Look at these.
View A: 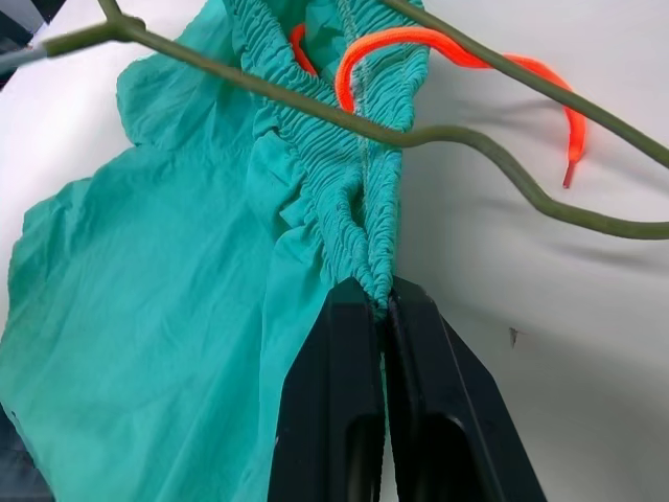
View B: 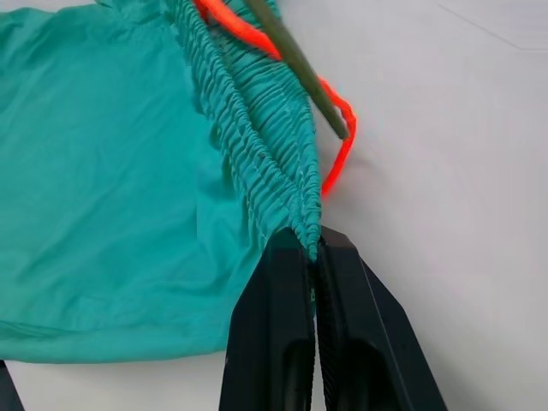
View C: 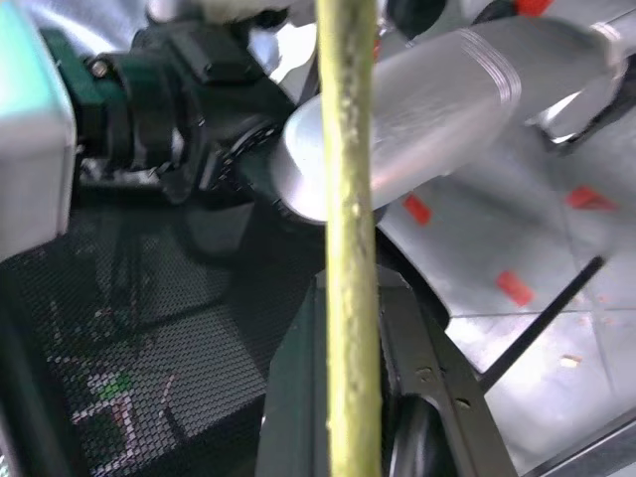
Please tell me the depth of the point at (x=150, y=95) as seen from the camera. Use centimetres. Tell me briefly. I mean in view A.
I'd say 28.3 cm.
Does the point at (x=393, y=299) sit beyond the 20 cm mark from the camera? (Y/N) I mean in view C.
N
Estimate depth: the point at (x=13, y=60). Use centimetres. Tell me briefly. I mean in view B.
25.7 cm.
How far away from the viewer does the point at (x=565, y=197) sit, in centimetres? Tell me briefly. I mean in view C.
74.5 cm or so.
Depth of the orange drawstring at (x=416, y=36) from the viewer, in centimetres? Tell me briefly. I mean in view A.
Roughly 11.4 cm from the viewpoint.
